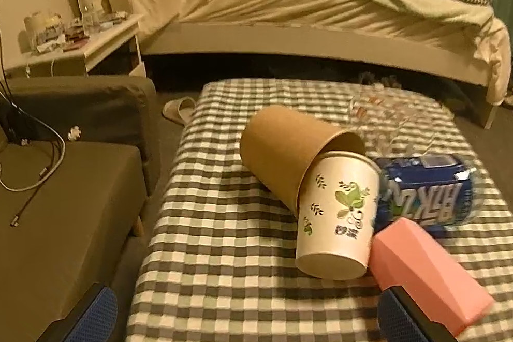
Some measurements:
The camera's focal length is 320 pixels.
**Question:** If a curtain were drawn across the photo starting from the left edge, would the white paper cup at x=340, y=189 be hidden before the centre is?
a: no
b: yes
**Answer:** a

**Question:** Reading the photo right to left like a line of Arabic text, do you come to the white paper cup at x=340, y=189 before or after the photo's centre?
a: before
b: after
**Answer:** a

